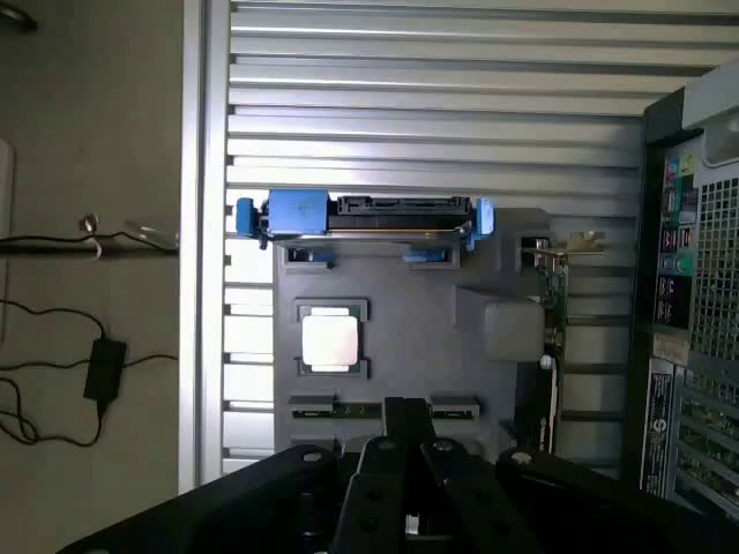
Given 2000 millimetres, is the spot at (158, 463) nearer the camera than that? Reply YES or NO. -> YES
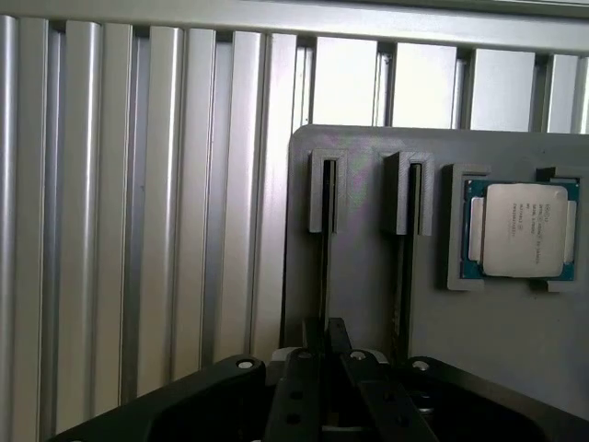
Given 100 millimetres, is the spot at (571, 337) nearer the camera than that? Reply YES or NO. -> NO
